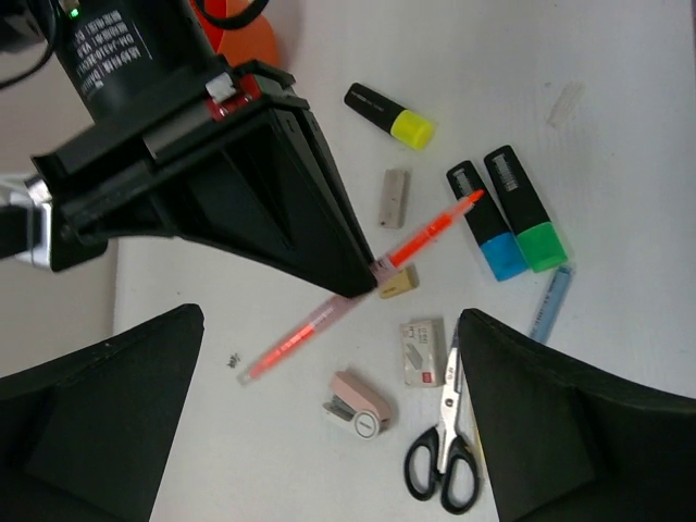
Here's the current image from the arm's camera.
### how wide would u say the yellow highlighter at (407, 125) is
0.025m

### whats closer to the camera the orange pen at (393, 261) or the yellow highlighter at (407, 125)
the orange pen

